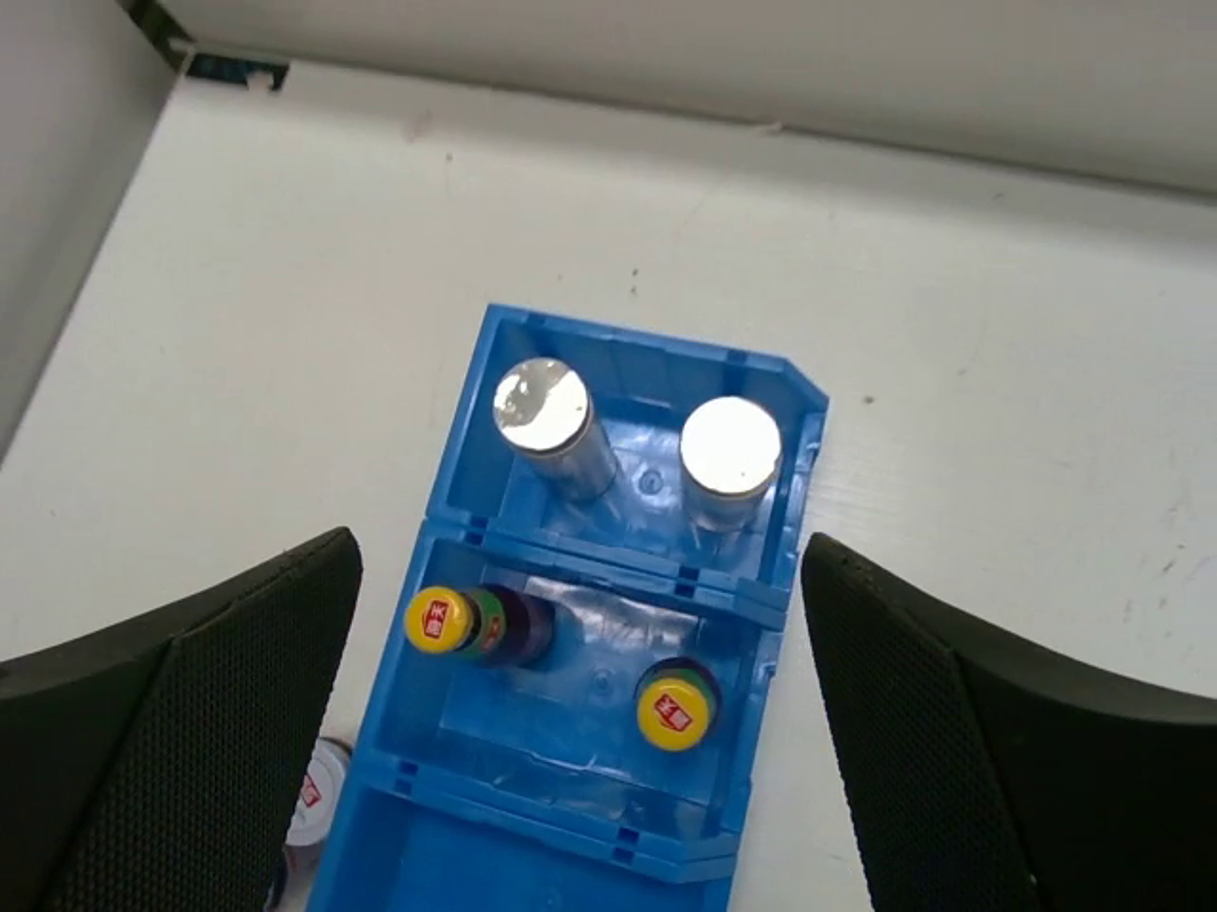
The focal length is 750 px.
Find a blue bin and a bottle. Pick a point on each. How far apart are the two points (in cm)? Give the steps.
Blue bin: at (508, 787), depth ~ 43.9 cm
Bottle: at (497, 626), depth ~ 42.6 cm
Gap across the image ~ 9.9 cm
Depth gap = 43.9 - 42.6 = 1.3 cm
Total distance = sqrt(gap across the image**2 + depth gap**2) = sqrt(9.9**2 + 1.3**2) = 10.0 cm
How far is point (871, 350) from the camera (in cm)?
58.3
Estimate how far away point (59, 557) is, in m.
0.62
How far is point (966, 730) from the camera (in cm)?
8.2
